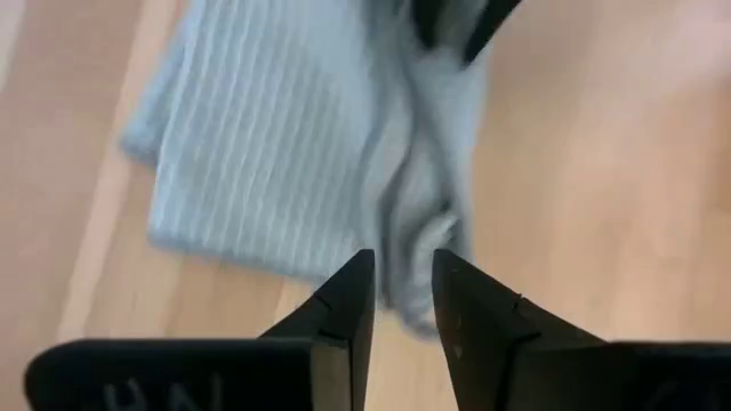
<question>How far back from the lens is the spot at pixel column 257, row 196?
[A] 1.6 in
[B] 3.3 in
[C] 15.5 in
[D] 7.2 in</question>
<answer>[D] 7.2 in</answer>
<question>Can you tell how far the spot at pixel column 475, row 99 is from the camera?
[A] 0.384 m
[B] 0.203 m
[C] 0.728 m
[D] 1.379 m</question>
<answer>[B] 0.203 m</answer>
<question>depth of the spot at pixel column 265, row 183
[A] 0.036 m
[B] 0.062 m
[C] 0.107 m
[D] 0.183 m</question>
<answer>[D] 0.183 m</answer>
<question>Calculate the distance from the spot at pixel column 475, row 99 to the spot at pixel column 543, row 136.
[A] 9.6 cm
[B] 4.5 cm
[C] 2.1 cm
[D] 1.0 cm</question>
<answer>[B] 4.5 cm</answer>
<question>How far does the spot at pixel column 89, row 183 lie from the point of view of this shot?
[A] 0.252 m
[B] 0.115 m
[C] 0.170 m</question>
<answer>[C] 0.170 m</answer>
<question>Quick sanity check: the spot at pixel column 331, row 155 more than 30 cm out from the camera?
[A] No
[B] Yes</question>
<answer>[A] No</answer>
